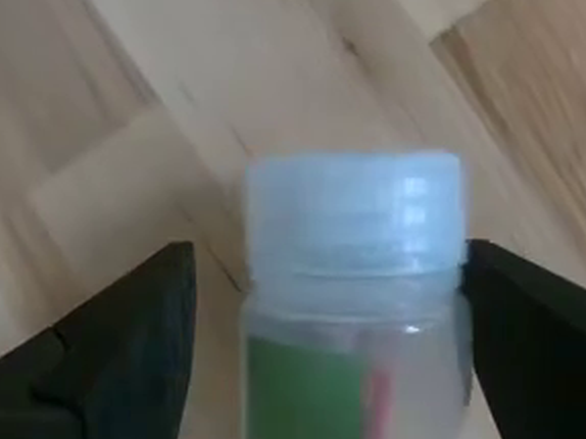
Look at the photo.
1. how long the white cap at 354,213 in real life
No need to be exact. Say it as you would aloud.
Three centimetres
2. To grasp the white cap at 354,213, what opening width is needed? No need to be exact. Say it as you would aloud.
Two centimetres
